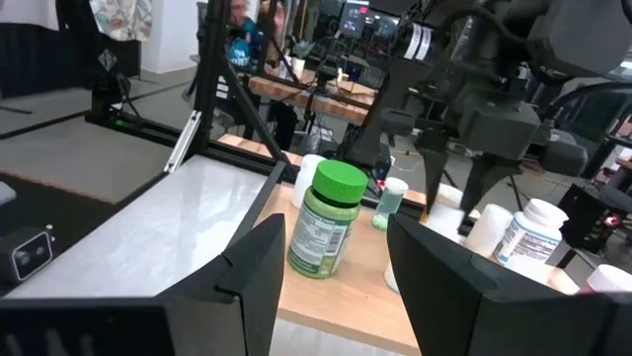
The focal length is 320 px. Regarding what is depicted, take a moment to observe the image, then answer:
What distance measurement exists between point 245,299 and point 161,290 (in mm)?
405

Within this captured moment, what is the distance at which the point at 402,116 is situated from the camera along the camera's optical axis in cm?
30.3

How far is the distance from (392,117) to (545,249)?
25.0 centimetres

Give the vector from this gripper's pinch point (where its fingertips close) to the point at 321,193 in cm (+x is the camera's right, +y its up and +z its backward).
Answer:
(-0.5, 0.5, -14.3)

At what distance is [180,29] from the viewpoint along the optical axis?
13.617 ft

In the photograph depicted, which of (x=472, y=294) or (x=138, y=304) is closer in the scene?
(x=138, y=304)

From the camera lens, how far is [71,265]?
39.8 cm

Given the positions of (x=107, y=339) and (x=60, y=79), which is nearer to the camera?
(x=107, y=339)

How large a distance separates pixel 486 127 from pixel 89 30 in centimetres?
76.1

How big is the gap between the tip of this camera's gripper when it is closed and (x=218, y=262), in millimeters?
50

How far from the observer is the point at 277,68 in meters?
2.002

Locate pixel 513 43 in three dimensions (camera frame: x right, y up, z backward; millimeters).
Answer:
(161, 107, -256)

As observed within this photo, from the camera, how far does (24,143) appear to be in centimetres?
218.6

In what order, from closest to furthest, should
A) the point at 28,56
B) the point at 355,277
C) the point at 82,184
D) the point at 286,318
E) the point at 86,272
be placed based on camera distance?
the point at 286,318 → the point at 355,277 → the point at 86,272 → the point at 82,184 → the point at 28,56

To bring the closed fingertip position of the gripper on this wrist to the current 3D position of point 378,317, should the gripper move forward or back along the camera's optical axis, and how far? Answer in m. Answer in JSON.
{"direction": "forward", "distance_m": 0.150}

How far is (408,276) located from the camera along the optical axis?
3.49 inches

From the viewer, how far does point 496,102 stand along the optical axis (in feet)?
0.831

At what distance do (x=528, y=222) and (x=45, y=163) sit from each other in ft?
8.550

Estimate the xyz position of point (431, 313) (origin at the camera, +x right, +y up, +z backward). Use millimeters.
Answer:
(28, -33, -76)

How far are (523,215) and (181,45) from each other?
4.741 metres

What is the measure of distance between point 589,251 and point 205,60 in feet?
12.407

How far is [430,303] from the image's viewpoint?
0.251 ft

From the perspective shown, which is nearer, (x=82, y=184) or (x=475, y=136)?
(x=475, y=136)

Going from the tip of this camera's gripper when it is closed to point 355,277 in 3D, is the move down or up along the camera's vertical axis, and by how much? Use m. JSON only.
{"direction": "down", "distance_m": 0.075}

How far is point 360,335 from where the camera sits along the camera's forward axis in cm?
24.4

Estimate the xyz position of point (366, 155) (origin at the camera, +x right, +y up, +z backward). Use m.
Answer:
(0.106, 0.040, -0.646)

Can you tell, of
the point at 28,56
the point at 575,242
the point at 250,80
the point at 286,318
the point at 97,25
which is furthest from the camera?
the point at 575,242
